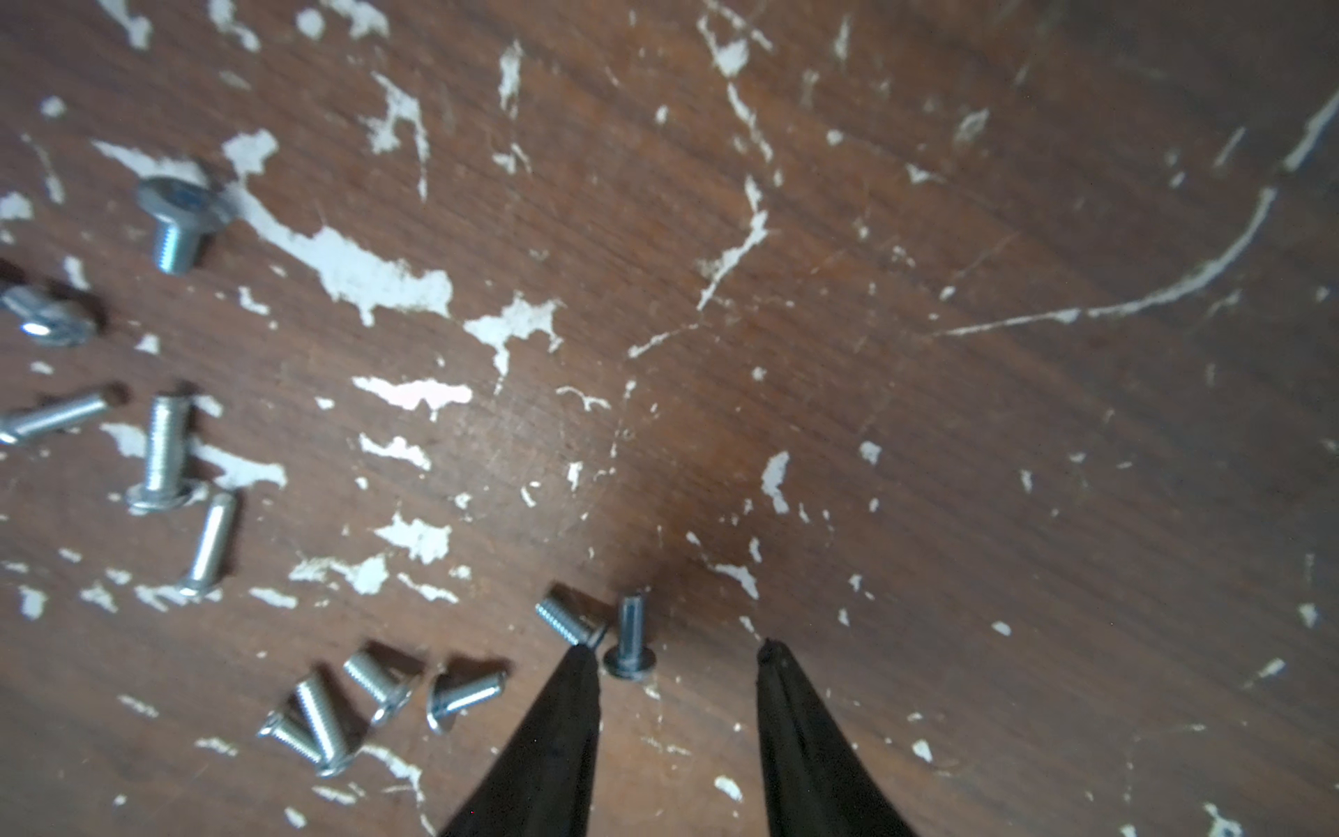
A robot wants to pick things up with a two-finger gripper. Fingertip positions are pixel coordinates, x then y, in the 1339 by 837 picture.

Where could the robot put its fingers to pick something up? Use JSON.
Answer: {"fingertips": [[210, 686], [430, 760]]}

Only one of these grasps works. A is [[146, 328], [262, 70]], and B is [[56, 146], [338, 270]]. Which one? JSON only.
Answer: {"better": "B", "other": "slips"}

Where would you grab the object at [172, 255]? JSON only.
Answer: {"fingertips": [[100, 160], [292, 280]]}

